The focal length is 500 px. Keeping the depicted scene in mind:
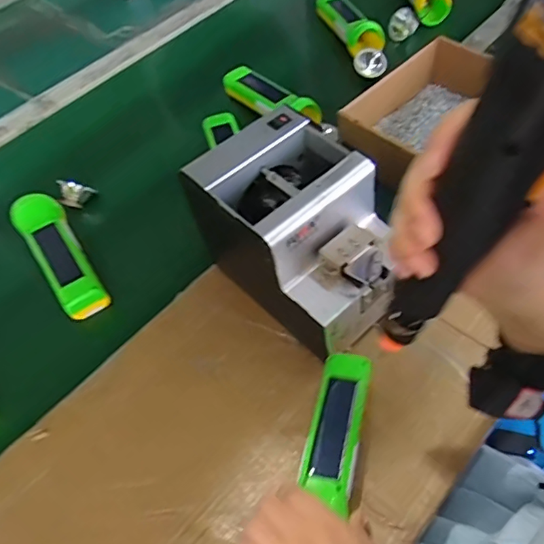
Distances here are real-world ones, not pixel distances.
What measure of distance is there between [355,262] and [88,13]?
80.9 cm

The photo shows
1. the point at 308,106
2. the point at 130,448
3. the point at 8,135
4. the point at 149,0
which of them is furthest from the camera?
the point at 149,0

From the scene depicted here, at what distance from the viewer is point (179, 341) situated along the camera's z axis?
518 mm

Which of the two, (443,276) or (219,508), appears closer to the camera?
(443,276)

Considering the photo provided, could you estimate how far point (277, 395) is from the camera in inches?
18.38

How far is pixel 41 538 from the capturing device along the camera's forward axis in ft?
1.378

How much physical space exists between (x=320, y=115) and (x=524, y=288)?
472 mm

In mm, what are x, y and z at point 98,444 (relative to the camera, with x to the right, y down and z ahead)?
(-157, 160, 464)

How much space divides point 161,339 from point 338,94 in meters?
0.830

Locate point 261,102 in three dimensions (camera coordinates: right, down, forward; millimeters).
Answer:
(-9, -223, 698)

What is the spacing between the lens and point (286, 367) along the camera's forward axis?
48.2 cm

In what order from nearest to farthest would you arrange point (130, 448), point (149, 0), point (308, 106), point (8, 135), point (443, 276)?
point (443, 276), point (130, 448), point (308, 106), point (8, 135), point (149, 0)

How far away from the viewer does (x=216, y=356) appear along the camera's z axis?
50.5 cm

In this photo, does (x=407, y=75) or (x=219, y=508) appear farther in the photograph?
(x=407, y=75)

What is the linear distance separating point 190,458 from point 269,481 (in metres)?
0.078

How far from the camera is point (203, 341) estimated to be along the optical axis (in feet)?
1.693

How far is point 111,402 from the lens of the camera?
487mm

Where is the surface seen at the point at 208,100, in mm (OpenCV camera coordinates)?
(-136, -383, 1200)

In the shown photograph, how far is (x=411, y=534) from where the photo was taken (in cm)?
37.8

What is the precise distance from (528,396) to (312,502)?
170 mm

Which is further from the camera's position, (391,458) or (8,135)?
(8,135)

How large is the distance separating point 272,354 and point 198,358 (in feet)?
0.245

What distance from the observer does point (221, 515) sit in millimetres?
409
